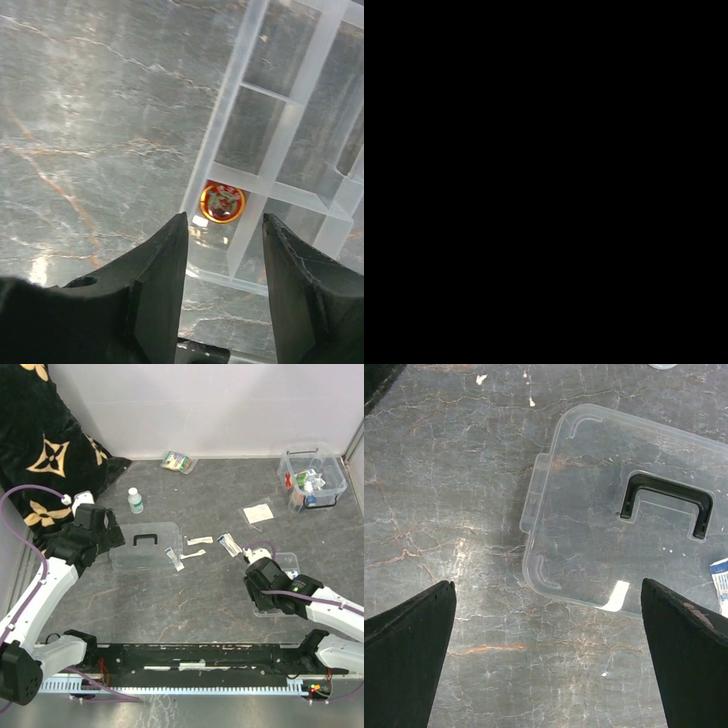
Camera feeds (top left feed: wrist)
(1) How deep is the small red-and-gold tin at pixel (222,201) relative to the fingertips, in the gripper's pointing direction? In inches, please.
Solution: approx. 1 inch
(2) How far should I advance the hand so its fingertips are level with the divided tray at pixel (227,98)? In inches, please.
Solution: approx. 2 inches
